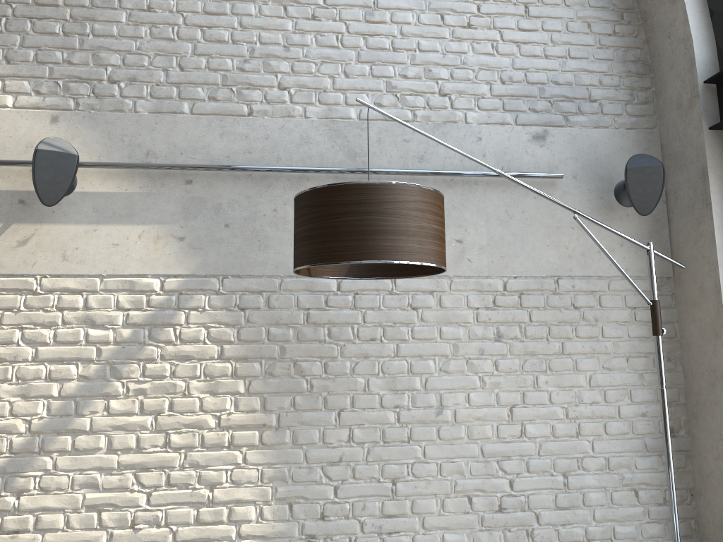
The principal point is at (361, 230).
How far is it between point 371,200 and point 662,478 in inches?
84.3

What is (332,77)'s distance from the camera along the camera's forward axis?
317 cm

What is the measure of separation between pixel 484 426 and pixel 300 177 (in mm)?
1475

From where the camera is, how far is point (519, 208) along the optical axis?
10.4 ft

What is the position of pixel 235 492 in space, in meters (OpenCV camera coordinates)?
(-0.56, 1.16, 2.76)

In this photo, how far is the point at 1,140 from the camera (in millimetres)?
2906

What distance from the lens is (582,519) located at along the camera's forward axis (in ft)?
9.59

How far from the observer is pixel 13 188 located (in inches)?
113

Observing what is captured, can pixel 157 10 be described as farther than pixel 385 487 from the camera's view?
Yes

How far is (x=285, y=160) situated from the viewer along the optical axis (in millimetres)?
3053

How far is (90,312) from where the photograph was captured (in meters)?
2.82

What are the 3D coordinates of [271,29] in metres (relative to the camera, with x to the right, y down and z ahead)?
(-0.46, -1.02, 3.17)

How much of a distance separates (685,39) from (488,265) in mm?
1499

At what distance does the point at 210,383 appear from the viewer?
9.30 ft

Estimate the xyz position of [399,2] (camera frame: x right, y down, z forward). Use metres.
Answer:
(0.20, -1.20, 3.28)

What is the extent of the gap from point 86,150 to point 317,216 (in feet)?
4.80

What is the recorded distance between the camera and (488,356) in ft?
9.88

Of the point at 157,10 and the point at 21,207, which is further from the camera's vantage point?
the point at 157,10

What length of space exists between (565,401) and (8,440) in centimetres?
252

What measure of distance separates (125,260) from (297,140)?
99 cm

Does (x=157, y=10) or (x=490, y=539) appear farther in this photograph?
(x=157, y=10)
